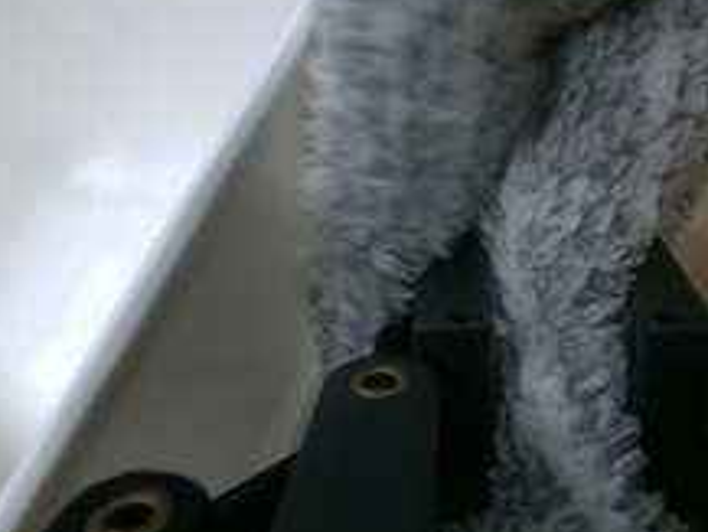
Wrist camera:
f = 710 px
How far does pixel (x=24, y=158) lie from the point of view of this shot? 322 mm
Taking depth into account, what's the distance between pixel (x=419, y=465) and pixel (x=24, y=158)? 303 mm
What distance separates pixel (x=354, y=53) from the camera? 81 mm
